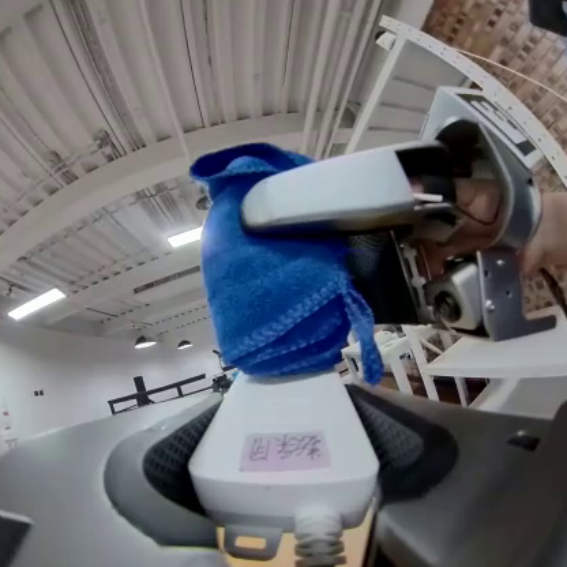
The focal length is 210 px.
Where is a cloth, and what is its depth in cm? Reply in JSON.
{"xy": [285, 304], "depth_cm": 9.9}
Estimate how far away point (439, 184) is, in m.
0.09
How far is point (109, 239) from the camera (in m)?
2.11
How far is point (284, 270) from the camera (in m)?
0.10
